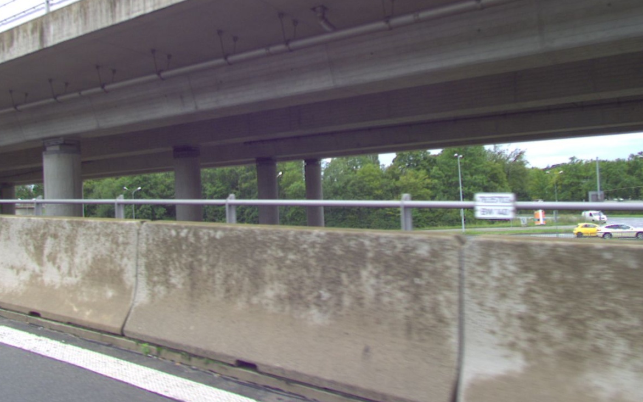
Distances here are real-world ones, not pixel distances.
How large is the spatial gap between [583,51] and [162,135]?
18678 mm

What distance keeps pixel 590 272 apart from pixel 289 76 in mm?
31599

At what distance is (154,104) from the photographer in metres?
14.1

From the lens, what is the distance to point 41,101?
560 inches

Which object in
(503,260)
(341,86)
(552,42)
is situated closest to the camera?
(552,42)

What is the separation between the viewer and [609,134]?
30.2 m

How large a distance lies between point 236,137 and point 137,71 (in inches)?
351

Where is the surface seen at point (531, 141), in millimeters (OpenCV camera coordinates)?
(11714, -3274, 32040)

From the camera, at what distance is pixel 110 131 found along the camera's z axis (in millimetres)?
15787

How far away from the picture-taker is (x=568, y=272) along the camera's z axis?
37463mm

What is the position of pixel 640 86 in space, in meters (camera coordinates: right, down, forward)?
(8.36, -2.96, 15.26)

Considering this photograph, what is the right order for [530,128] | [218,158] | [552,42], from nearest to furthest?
[552,42] < [530,128] < [218,158]

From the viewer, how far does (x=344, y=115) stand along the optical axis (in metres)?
19.6

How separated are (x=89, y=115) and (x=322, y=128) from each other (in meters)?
8.29

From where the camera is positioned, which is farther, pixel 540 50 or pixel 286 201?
pixel 540 50

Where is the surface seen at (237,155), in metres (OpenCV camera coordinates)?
(-5.04, -2.65, 32.08)

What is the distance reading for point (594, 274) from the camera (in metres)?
36.5

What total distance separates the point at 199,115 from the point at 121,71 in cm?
220

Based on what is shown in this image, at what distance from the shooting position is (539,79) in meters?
16.4

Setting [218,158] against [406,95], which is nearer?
[406,95]

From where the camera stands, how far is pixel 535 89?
1643cm

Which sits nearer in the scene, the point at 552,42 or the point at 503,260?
the point at 552,42

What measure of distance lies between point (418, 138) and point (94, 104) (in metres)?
15.9
